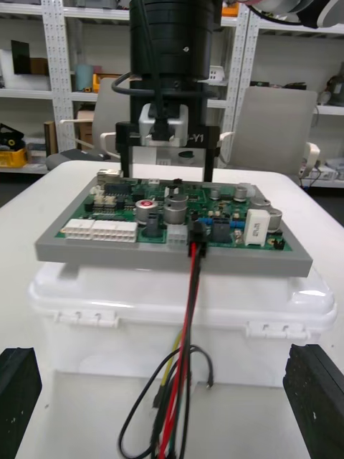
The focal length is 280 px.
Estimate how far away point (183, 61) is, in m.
0.26
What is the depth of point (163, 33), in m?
0.25
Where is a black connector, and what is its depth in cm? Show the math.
Pixel: (197, 233)
Edge pixels: (188, 238), (206, 239)
Size in pixels = √((206 - 188)² + (239 - 238)²) = 18 px
Physical size ≈ 1.2 cm
Depth = focal length · physical size / size in pixels = 280 · 1.2 / 18 = 18.7 cm
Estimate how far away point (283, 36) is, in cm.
244.1
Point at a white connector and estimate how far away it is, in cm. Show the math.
Pixel: (74, 228)
Edge pixels: (64, 227), (90, 229)
Size in pixels = √((90 - 64)² + (229 - 227)²) = 26 px
Physical size ≈ 1.9 cm
Depth = focal length · physical size / size in pixels = 280 · 1.9 / 26 = 20.5 cm
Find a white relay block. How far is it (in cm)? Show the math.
Pixel: (257, 224)
Edge pixels: (253, 244), (259, 209)
Size in pixels = √((259 - 253)² + (244 - 209)²) = 36 px
Physical size ≈ 2.6 cm
Depth = focal length · physical size / size in pixels = 280 · 2.6 / 36 = 20.2 cm
